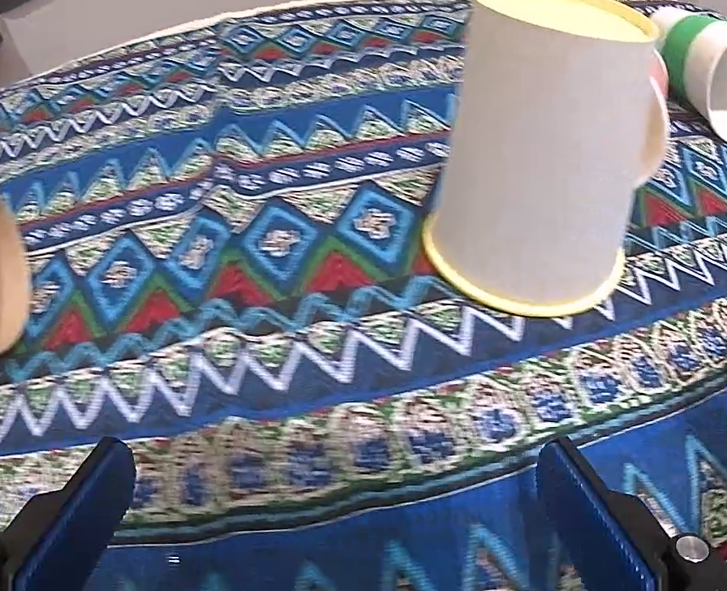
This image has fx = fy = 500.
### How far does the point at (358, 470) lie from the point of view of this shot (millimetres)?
Estimated at 130 mm.

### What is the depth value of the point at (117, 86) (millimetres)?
That's 308 mm.

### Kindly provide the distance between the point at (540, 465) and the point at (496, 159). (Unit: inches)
3.2 in

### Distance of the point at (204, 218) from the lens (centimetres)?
It's about 19.9 cm away.

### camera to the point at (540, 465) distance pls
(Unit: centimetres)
11.2 cm or so.

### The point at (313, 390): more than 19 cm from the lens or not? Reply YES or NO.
NO

